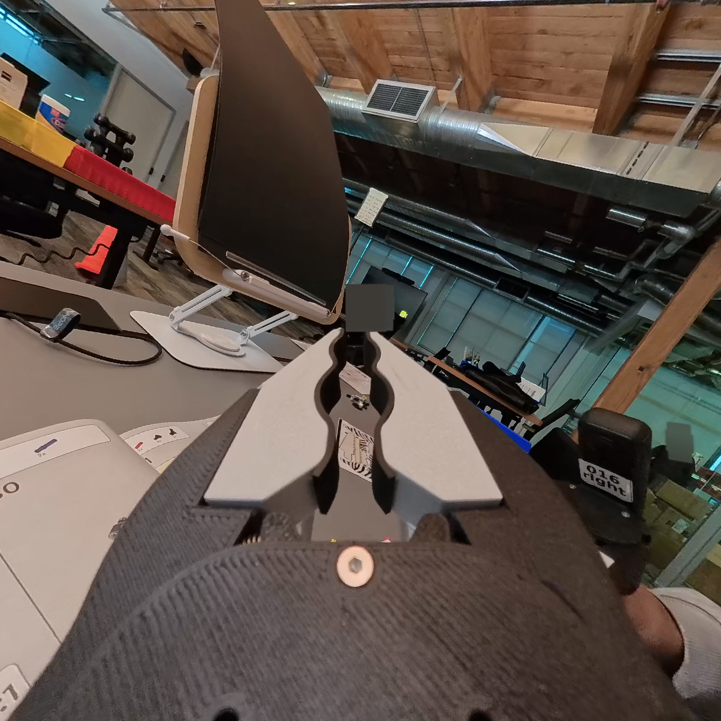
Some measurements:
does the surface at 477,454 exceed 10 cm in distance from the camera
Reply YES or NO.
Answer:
NO
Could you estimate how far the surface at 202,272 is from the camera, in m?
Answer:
0.347 m
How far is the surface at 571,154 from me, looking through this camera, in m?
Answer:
2.327 m
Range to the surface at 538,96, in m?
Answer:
2.905 m
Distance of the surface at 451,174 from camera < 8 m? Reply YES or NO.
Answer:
YES
